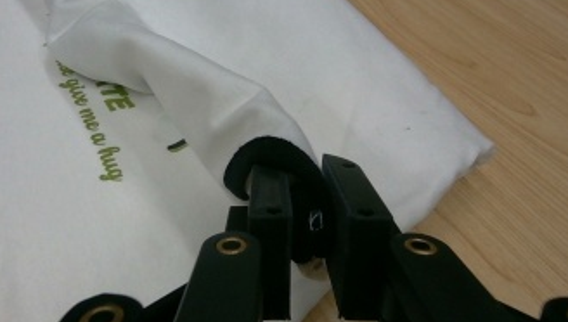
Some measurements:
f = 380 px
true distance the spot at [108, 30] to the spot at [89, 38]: 13 mm.
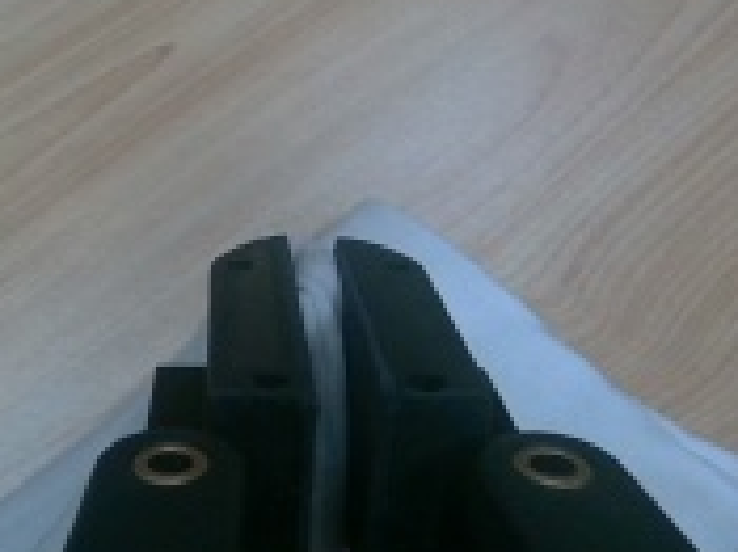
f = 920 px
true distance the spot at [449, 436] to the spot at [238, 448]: 17 mm.
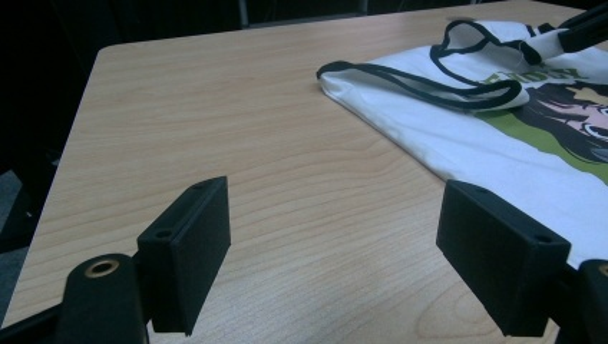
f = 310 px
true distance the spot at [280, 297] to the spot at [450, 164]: 137 mm.
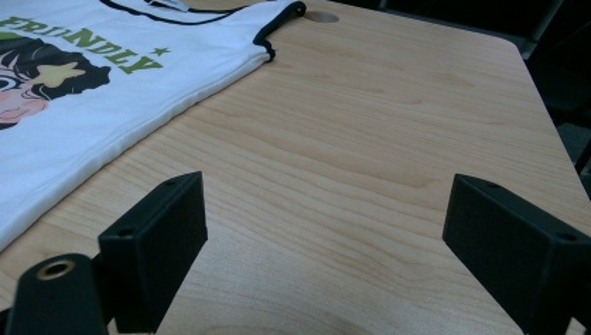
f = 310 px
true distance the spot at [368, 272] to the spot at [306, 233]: 33 mm.
